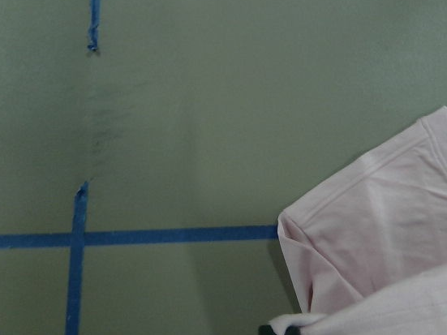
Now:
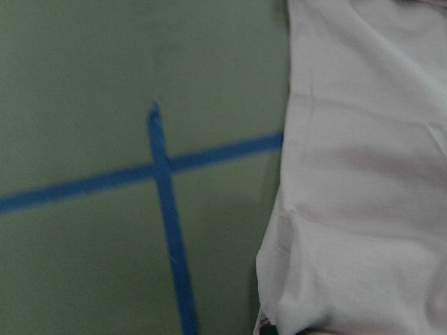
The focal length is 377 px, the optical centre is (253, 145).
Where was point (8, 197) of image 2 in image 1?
out of view
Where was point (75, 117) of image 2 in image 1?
out of view
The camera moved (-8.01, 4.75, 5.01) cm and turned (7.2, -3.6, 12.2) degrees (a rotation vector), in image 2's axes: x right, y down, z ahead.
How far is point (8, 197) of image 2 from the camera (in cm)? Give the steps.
Same point in image 1: out of view, so can't triangulate
Depth ≈ 26.0 cm
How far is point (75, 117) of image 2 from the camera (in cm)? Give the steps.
Same point in image 1: out of view, so can't triangulate
Depth ≈ 27.2 cm
